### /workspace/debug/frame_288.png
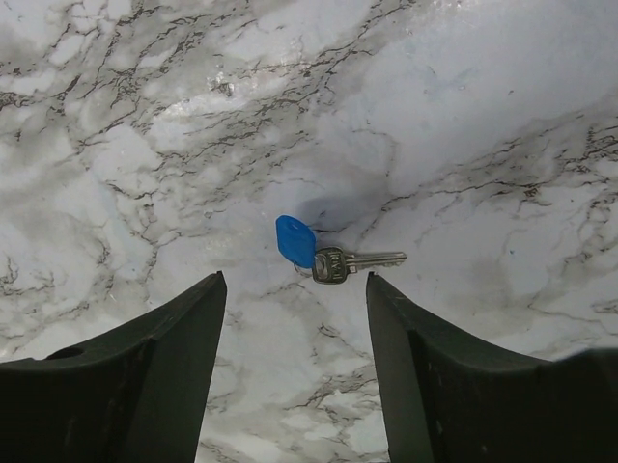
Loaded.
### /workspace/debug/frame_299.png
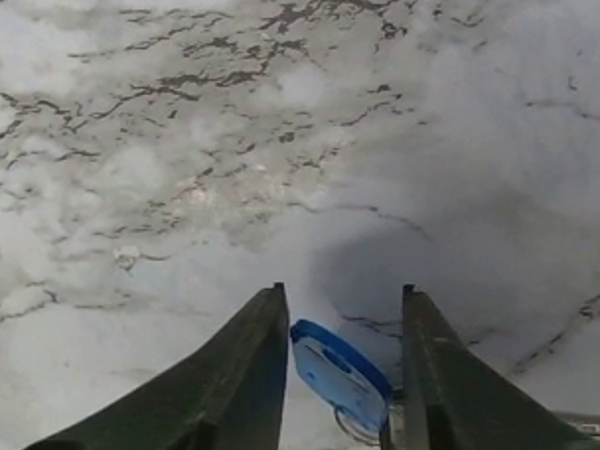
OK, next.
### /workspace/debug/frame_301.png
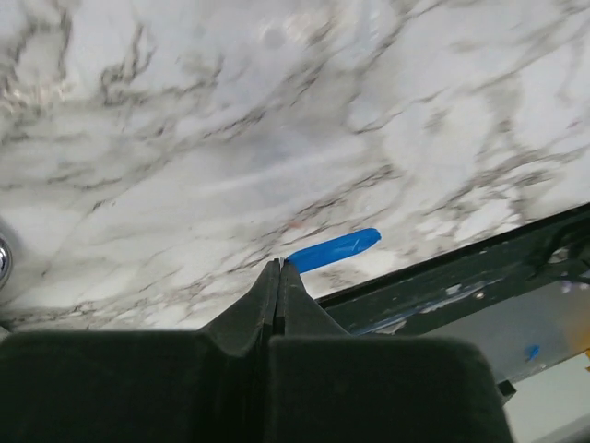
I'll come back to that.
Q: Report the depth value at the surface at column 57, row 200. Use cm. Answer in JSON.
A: {"result_cm": 16.8}
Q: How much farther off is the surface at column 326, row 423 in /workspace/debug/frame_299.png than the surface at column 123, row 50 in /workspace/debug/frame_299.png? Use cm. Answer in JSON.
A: {"result_cm": 2.5}
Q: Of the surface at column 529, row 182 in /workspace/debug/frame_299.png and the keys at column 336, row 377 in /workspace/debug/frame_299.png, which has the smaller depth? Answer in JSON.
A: {"result": "surface at column 529, row 182 in /workspace/debug/frame_299.png"}
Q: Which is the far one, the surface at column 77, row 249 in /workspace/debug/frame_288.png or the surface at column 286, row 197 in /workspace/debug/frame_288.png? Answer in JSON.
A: {"result": "surface at column 77, row 249 in /workspace/debug/frame_288.png"}
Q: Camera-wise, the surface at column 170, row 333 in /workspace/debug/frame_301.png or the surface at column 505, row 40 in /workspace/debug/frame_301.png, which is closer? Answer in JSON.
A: {"result": "surface at column 170, row 333 in /workspace/debug/frame_301.png"}
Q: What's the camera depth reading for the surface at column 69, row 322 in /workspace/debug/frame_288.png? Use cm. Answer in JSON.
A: {"result_cm": 27.5}
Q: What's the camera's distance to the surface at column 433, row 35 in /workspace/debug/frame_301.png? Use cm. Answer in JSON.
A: {"result_cm": 17.8}
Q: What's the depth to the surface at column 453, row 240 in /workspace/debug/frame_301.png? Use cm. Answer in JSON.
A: {"result_cm": 31.3}
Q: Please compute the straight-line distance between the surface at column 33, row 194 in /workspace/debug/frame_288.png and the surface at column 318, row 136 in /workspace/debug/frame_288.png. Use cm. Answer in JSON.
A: {"result_cm": 18.4}
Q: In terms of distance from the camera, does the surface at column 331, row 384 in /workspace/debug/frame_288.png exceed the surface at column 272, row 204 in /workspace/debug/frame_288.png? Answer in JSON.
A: {"result": true}
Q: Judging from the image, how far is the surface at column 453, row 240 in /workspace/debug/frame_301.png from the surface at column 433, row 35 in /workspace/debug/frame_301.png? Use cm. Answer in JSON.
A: {"result_cm": 18.5}
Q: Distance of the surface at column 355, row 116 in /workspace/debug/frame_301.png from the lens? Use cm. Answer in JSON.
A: {"result_cm": 19.4}
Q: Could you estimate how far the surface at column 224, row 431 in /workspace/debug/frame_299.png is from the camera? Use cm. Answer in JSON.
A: {"result_cm": 8.7}
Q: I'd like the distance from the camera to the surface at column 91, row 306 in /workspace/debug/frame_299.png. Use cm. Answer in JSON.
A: {"result_cm": 18.7}
